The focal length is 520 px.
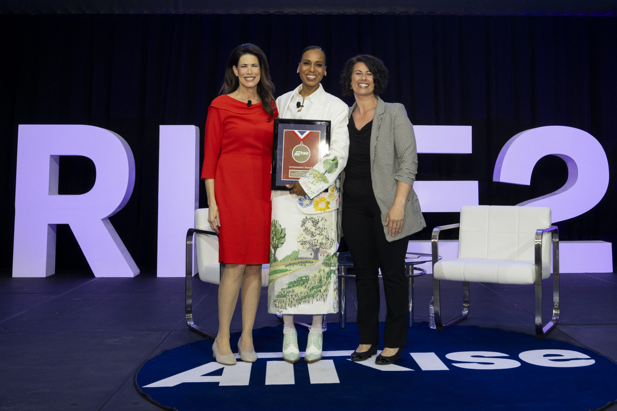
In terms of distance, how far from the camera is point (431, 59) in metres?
5.94

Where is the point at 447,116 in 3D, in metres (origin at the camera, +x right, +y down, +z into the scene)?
(1.59, -1.02, 5.97)

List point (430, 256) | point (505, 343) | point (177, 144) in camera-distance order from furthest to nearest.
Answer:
point (177, 144), point (430, 256), point (505, 343)

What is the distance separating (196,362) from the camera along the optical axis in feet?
8.13

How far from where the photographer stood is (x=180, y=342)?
9.39ft

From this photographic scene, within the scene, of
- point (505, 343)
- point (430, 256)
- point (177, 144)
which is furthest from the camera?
point (177, 144)

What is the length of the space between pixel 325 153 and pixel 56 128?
12.6ft

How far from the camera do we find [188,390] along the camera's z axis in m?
2.11

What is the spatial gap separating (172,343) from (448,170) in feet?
13.2

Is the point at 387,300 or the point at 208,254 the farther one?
the point at 208,254

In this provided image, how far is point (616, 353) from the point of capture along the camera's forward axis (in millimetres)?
2584

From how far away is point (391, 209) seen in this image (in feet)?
7.64

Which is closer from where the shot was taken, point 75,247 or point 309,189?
point 309,189

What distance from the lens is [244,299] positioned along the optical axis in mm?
2525

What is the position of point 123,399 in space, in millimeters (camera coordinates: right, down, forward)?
(-718, 752, 2035)

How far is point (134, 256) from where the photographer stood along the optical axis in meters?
5.81

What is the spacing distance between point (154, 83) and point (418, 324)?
4128 millimetres

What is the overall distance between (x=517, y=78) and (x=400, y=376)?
187 inches

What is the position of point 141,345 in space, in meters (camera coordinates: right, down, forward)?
(-0.89, 0.75, 2.80)

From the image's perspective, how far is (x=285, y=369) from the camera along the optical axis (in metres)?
2.36

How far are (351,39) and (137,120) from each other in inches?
101

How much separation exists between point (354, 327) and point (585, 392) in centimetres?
136

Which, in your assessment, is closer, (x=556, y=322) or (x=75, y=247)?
(x=556, y=322)
